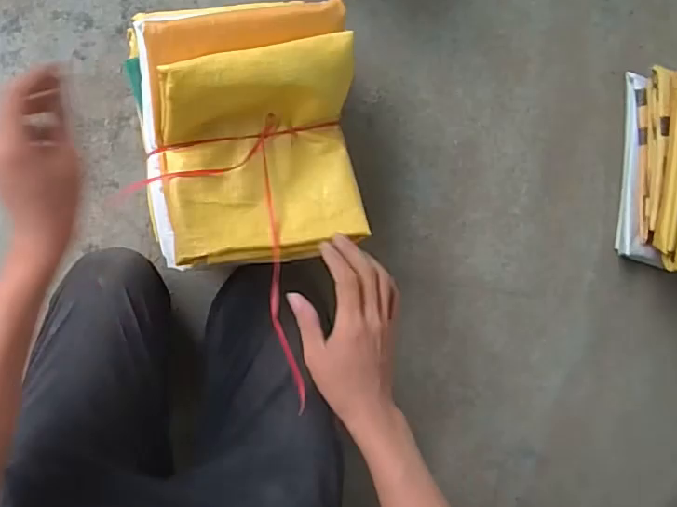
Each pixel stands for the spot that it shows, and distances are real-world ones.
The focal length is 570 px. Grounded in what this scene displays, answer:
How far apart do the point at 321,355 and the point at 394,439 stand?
10.6 cm

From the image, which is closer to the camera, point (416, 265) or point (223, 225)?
point (223, 225)

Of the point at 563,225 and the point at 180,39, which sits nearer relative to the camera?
the point at 180,39

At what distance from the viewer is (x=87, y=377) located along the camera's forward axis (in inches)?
20.66

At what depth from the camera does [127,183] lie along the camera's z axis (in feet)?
2.325

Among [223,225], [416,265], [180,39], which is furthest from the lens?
[416,265]

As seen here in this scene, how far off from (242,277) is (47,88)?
1.254 feet

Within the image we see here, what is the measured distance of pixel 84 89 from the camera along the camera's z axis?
2.244ft

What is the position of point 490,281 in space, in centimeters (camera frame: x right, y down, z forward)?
(23.9, 4.3, 87.0)

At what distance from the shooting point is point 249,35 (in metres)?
0.517

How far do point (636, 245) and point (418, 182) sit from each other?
16.26 inches

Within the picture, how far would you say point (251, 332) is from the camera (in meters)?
0.648

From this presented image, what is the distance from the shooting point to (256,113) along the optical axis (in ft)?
1.851

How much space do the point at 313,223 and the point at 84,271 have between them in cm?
27.0

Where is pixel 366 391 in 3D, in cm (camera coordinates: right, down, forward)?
(2.9, 12.6, 51.9)

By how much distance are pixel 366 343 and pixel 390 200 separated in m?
0.333

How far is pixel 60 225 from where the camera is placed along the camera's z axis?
1.306ft

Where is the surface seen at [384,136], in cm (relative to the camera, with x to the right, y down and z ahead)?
(6.9, -16.3, 79.7)

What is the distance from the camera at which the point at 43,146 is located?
0.374 meters

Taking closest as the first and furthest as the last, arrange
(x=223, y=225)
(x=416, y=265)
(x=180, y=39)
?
(x=180, y=39), (x=223, y=225), (x=416, y=265)

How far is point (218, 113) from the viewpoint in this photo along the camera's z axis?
0.535 meters

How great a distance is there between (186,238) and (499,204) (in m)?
0.508
